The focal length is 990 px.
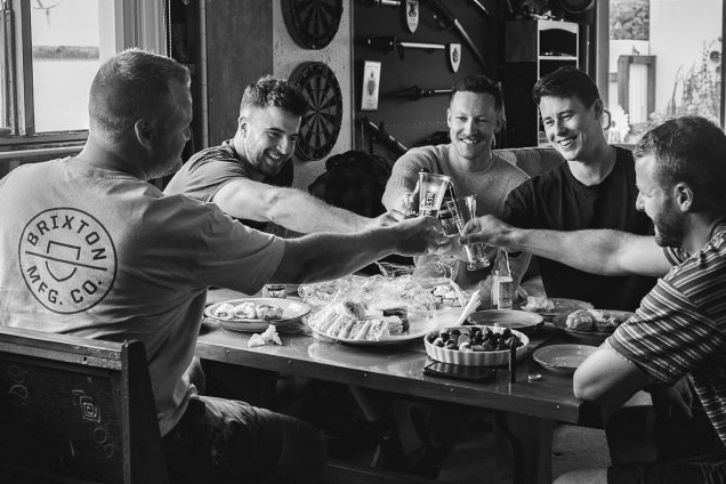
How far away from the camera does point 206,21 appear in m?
5.13

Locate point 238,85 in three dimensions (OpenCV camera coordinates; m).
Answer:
(-0.67, -0.85, 5.42)

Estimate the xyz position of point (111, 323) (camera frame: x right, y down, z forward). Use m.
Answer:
(-0.53, 0.17, 2.13)

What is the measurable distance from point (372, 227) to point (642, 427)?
3.07 ft

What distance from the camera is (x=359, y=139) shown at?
667 cm

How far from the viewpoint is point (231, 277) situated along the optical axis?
2.21 m

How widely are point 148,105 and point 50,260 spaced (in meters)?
0.39

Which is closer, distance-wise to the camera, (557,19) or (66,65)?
(66,65)

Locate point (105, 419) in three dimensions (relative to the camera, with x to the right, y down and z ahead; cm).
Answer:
(-49, 34, 192)

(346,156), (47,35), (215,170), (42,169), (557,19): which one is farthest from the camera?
(557,19)

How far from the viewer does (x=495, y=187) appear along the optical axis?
158 inches

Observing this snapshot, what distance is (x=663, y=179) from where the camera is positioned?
205 cm

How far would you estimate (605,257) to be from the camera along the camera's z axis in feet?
9.87

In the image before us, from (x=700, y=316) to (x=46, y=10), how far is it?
3.60 meters

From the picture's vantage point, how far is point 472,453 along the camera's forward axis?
13.0 feet

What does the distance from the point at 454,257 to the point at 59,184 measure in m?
1.34

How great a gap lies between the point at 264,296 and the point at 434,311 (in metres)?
0.58

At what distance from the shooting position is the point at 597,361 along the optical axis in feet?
6.77

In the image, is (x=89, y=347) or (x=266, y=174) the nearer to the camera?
(x=89, y=347)

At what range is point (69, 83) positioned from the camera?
4.75 meters

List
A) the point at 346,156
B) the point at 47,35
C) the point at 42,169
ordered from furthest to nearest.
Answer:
1. the point at 346,156
2. the point at 47,35
3. the point at 42,169

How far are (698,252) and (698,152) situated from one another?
22 cm

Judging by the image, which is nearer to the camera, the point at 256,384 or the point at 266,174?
the point at 256,384
